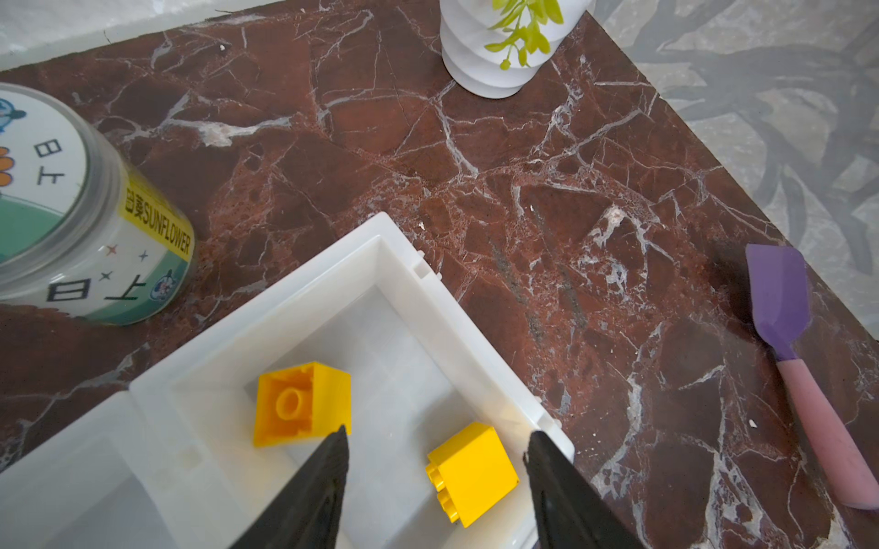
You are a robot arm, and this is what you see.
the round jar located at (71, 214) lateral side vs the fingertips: Left.
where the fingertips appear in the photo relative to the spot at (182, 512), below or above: Above.
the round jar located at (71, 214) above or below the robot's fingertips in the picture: Above.
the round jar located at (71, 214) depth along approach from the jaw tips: 5.8 centimeters.
